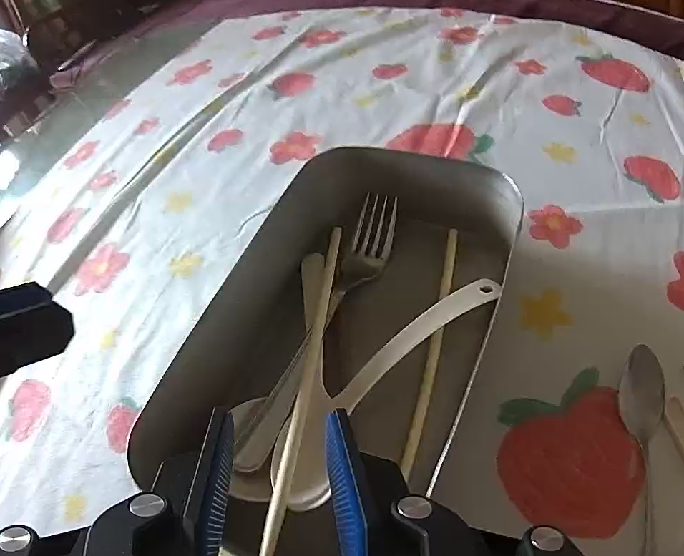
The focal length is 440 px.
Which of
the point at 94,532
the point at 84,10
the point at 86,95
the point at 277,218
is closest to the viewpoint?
the point at 94,532

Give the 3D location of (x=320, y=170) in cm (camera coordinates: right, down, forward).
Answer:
(-1.1, -6.3, 25.3)

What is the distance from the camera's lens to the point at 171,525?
6.9 cm

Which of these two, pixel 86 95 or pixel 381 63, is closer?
pixel 381 63

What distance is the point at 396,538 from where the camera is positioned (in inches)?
2.81

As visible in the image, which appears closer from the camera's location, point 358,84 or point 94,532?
point 94,532

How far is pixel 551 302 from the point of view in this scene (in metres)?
0.225

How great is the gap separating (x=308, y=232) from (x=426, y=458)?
144mm

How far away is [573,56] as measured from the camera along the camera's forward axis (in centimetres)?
38.1

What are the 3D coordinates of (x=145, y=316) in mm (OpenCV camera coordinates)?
(-132, 25, 277)

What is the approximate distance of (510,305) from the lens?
0.753ft

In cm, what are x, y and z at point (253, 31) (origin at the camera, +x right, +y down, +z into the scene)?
(-11.7, -36.8, 57.2)

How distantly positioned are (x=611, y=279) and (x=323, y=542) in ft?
0.691

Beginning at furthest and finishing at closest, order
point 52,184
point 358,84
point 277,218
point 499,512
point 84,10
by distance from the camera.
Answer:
point 84,10 > point 52,184 > point 358,84 > point 277,218 > point 499,512

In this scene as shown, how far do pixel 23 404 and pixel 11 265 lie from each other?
190mm

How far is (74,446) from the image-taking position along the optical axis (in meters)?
0.223

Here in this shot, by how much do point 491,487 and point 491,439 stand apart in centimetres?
2.3

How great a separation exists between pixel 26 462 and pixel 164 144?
329 millimetres

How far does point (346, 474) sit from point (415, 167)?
18.8 cm

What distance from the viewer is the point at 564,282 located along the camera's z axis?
0.231 meters

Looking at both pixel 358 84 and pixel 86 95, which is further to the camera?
pixel 86 95

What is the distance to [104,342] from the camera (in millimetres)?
270

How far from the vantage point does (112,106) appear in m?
0.539
